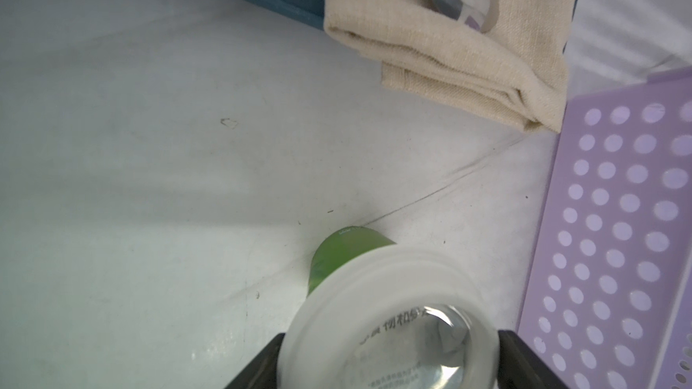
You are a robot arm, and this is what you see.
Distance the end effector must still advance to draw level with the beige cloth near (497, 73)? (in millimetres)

62 mm

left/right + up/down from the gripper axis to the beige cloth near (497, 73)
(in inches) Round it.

right 2 in, then up 3 in

